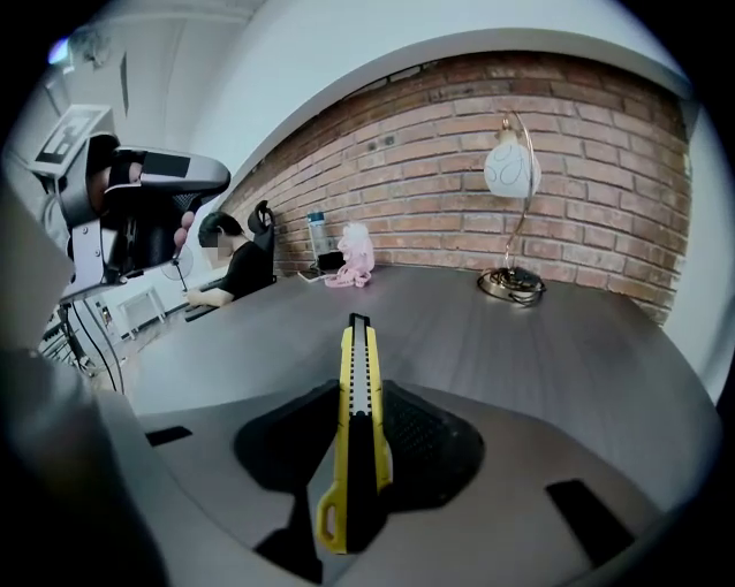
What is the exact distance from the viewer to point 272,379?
0.203 metres

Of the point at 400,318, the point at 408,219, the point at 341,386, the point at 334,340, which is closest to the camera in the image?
the point at 341,386

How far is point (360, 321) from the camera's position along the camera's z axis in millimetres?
147

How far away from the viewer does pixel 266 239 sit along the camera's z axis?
2.664 ft

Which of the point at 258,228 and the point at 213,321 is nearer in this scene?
the point at 213,321

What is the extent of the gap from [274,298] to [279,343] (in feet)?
0.797

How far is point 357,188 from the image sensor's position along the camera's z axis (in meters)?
0.610

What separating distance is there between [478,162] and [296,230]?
886 mm

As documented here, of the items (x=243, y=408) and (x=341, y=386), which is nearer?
(x=341, y=386)

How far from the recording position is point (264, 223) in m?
0.833

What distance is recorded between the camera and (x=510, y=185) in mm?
266

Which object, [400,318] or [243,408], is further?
[400,318]

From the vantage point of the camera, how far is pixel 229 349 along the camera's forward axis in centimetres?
26.7

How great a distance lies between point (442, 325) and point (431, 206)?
402 millimetres

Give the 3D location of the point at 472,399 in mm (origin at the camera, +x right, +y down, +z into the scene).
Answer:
(108, 108, 146)

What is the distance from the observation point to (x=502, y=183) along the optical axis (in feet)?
0.906

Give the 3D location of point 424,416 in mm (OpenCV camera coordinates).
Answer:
(25, 54, 65)

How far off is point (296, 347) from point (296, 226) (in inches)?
32.49

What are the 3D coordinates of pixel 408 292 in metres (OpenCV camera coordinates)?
(0.097, -0.001, 0.408)

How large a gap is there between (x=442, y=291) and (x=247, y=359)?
42.0 centimetres

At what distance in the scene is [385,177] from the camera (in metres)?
0.537

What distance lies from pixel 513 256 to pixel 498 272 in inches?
4.76

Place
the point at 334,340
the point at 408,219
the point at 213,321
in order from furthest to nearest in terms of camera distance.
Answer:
the point at 408,219
the point at 213,321
the point at 334,340
